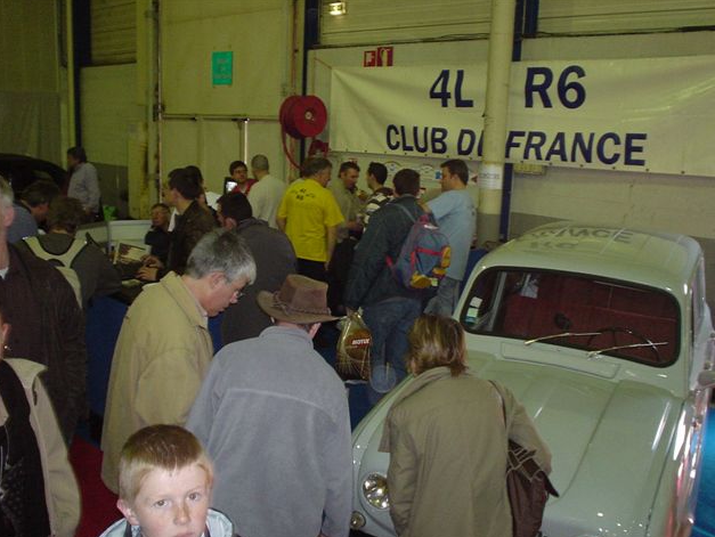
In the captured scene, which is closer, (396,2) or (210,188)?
(396,2)

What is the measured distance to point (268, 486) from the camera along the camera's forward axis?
233cm

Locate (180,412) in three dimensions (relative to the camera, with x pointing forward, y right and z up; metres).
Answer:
(2.53, -0.66, -0.53)

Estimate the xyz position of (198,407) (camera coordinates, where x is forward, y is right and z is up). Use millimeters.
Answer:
(2363, -550, -483)

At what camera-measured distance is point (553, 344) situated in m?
4.04

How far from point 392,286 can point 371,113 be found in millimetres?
4572

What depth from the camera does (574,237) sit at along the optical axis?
4.61 m

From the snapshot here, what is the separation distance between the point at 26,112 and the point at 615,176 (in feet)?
42.7

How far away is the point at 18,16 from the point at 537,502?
16.1m

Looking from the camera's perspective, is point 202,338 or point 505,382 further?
point 505,382

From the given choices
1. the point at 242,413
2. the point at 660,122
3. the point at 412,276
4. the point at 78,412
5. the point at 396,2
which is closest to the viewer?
the point at 242,413

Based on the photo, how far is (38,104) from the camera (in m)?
15.3

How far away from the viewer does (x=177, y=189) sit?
4.76 metres

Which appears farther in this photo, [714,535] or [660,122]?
[660,122]

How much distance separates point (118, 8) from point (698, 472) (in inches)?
548

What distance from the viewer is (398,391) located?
12.3 feet

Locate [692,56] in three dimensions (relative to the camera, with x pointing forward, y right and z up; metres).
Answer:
(6.42, 3.16, 2.00)

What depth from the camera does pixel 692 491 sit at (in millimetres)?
3662

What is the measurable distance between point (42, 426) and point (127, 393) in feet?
1.89

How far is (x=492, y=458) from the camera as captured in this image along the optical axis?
2444 millimetres

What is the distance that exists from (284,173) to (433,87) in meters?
3.21

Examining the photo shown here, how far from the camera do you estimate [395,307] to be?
515 cm

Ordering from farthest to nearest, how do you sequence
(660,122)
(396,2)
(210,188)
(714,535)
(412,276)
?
(210,188) > (396,2) > (660,122) > (412,276) > (714,535)
